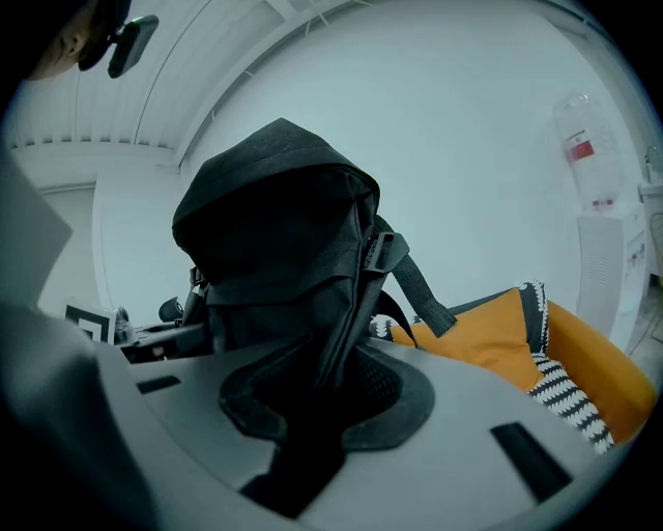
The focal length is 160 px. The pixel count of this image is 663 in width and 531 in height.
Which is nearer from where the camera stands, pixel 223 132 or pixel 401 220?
pixel 401 220

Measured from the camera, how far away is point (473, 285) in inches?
19.84

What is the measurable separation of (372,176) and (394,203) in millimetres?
149

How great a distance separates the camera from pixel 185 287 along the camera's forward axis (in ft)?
3.899

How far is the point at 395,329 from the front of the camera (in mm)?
593

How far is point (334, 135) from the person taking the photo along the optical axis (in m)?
0.626

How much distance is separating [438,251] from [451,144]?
444 mm

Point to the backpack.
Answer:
[281,229]

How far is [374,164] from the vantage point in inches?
23.13

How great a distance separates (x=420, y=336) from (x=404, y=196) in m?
0.544

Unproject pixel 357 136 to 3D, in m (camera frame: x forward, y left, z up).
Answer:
(0.587, -0.124, 0.564)

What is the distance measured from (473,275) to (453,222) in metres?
0.233

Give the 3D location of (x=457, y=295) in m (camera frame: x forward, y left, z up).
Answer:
(0.539, -0.531, -0.140)

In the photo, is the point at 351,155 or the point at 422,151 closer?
the point at 422,151

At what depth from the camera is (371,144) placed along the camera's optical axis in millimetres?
573

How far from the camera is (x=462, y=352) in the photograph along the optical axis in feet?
1.231

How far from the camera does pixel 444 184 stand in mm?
492
